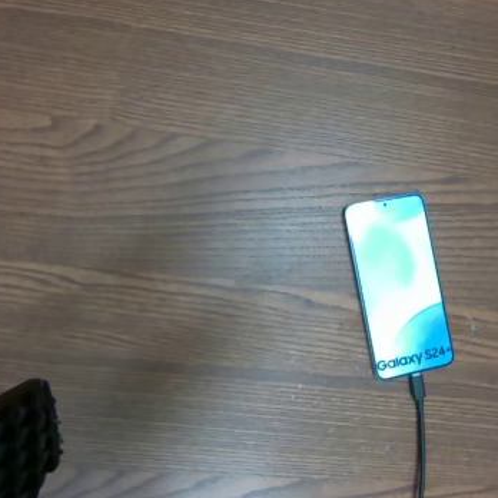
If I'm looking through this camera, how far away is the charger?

41.9cm

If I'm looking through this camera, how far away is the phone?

41.4cm

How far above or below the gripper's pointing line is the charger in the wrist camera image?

25.8cm down

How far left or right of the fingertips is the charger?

12.4cm right

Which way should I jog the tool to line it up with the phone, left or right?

right

